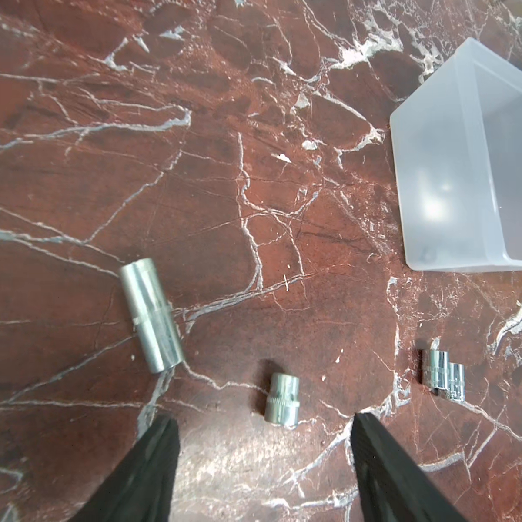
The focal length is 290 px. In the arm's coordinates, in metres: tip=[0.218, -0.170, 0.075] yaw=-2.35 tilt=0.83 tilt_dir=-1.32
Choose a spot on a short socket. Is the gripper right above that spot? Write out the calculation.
Short socket: pixel (284, 399)
Spot straight below the gripper: (203, 389)
Error right in the image ≈ 0.039 m
Error up in the image ≈ -0.007 m
Image right, in the arm's axes = (cos(yaw), sin(yaw)) = (cos(-2.35), sin(-2.35)) = (-0.703, -0.711)
Image up, in the arm's axes = (-sin(yaw), cos(yaw)) = (0.711, -0.703)
Move = error right × image right + error up × image up = 0.039 × (-0.703, -0.711) + (-0.007) × (0.711, -0.703) = (-0.032, -0.023) m
Target = tip + move = (0.218, -0.170) + (-0.032, -0.023) = (0.186, -0.193) m
Length of the move = √((-0.032)² + (-0.023)²) = 0.039 m
Lined up (within 0.02 m)? 0.039 ≥ 0.02, so no
